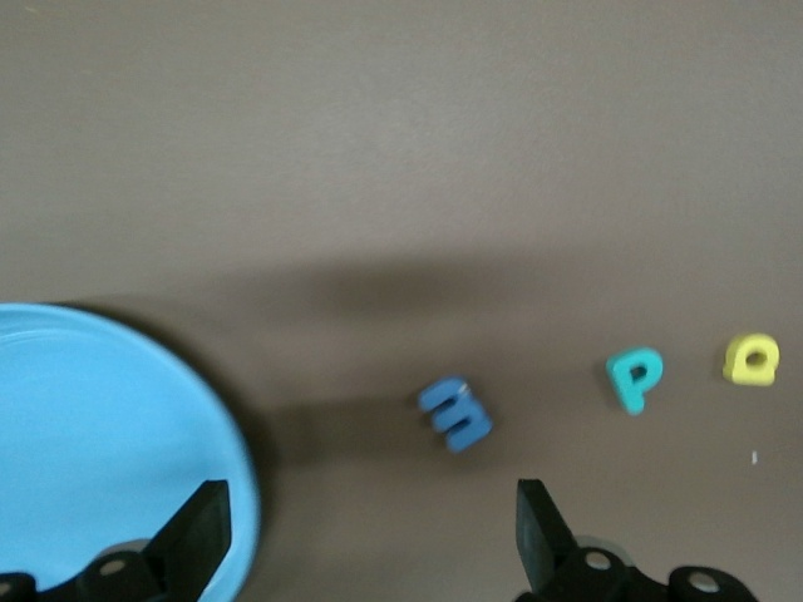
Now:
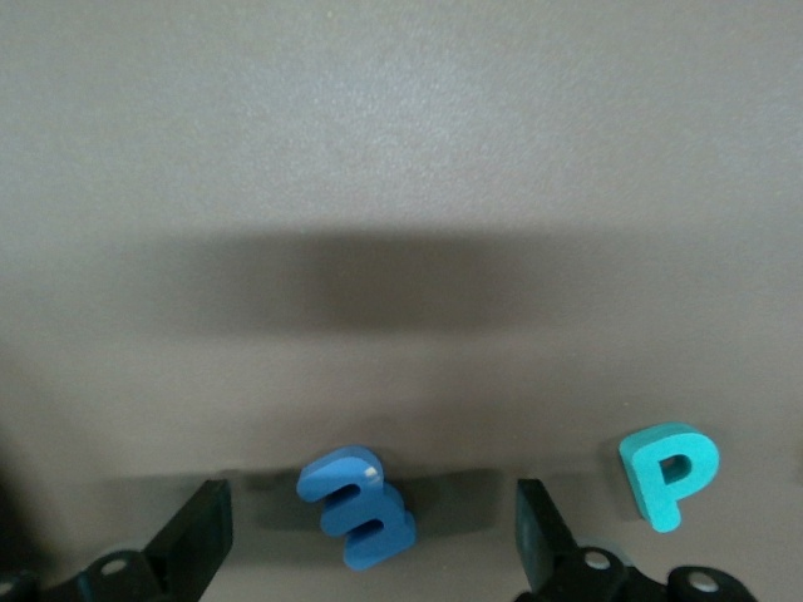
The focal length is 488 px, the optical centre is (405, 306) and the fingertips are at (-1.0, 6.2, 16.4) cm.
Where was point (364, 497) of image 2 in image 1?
[458, 405]
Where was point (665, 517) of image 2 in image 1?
[635, 403]
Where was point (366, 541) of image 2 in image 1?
[460, 433]
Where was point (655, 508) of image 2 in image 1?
[628, 398]
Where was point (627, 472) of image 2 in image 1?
[610, 378]
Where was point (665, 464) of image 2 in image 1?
[633, 371]
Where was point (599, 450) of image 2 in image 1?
[593, 367]
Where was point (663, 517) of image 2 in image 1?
[633, 404]
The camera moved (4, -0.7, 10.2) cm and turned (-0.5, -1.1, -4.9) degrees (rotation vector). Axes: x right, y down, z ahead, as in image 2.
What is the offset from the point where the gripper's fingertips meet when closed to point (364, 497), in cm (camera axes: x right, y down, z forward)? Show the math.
Match in image 1: (458, 405)
Lens distortion: small
Without the rotation = (458, 405) rotated by (0.5, 1.1, 4.9) degrees = (459, 405)
Parallax in x = 459 - 364 = 95 px
Pixels from centre = 459 - 405 = 54 px
Depth = (focal length · move right - pixels from centre · move ahead) / parallax = (488 · 4 - 54 · 10.2) / 95 = (1952 - 550.8) / 95 = 1401.2 / 95 = 14.7 cm
Right of the camera = (x - centre x) · depth / focal length = (364 - 405) · 14.7 / 488 = -1.2 cm
Down from the camera = (y - centre y) · depth / focal length = (497 - 306) · 14.7 / 488 = 5.8 cm
From the fingertips = (right, down, depth) - fingertips = (-1.2, 5.8, 14.7) - (-1.0, 6.2, 16.4) = (-0.2, -0.4, -1.7) cm
Between the fingers? yes
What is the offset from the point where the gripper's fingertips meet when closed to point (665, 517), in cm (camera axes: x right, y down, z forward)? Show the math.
Match in image 1: (635, 403)
Lens distortion: small
Without the rotation = (635, 403) rotated by (0.5, 1.1, 4.9) degrees = (637, 419)
Parallax in y = 419 - 517 = -98 px
Pixels from centre = 419 - 306 = 113 px
Depth = (focal length · move down - pixels from centre · move ahead) / parallax = (488 · (-0.7) - 113 · 10.2) / (-98) = (-341.6 - 1152.6) / (-98) = -1494.2 / (-98) = 15.2 cm
Right of the camera ≈ 8.2 cm
Down from the camera ≈ 6.7 cm
From the fingertips = (right, down, depth) - fingertips = (8.2, 6.7, 15.2) - (-1.0, 6.2, 16.4) = (9.2, 0.5, -1.2) cm
Between the fingers? no
